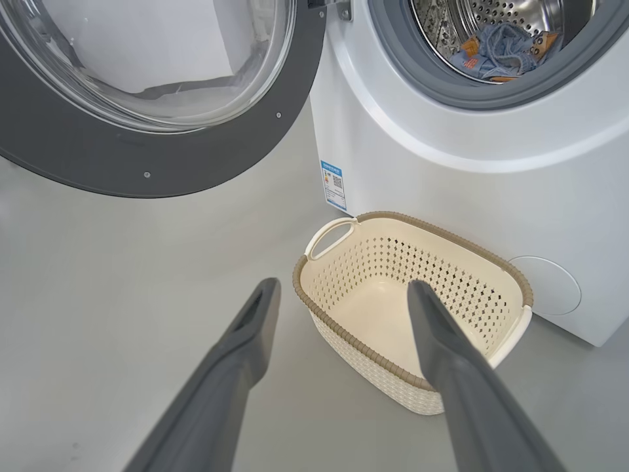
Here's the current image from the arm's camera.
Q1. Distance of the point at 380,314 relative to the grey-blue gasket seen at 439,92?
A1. about 33.8 centimetres

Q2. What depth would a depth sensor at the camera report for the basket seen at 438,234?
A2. about 45.9 centimetres

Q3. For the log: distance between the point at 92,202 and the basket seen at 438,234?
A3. about 91.4 centimetres

